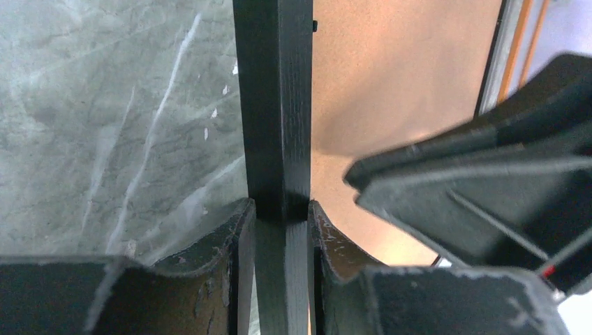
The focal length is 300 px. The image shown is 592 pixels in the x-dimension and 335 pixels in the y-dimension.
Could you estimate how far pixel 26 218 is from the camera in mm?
87

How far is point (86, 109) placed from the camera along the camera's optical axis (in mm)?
90

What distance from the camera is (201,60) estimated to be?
0.11 metres

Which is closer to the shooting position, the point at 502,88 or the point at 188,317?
the point at 188,317

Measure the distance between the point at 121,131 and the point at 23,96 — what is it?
2.6 cm

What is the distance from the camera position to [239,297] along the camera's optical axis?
0.09 metres

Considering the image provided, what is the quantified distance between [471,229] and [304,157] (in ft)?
0.26

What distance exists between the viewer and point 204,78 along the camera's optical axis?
0.12 m

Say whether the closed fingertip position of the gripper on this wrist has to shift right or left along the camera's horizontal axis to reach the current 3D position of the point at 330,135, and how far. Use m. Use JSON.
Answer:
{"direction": "right", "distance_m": 0.028}

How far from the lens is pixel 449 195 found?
0.391 feet

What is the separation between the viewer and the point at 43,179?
3.43 inches

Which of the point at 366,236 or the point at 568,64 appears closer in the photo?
the point at 568,64

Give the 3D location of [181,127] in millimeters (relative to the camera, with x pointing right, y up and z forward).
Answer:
(-43, 16, 114)

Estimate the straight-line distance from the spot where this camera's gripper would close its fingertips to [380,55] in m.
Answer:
0.13

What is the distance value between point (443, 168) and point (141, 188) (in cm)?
11.3

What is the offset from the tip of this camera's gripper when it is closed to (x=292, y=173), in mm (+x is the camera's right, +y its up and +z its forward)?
(5, 16, -11)

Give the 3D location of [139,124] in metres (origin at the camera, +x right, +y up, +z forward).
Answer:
(-0.053, 0.015, 0.103)

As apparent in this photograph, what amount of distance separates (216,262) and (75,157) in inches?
2.30

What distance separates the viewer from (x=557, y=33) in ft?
2.02

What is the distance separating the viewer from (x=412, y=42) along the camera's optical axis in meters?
0.23

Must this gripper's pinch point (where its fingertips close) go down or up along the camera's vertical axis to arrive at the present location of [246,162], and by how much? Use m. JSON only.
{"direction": "up", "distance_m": 0.020}

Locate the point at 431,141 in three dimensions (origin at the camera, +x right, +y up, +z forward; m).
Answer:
(0.061, 0.013, 0.134)

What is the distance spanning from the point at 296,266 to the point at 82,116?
117 mm

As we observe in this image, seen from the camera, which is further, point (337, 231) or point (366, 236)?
point (366, 236)

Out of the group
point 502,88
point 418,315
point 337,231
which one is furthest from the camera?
point 502,88

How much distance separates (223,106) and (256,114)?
0.01m

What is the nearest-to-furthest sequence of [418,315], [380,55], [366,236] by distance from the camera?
[418,315], [380,55], [366,236]
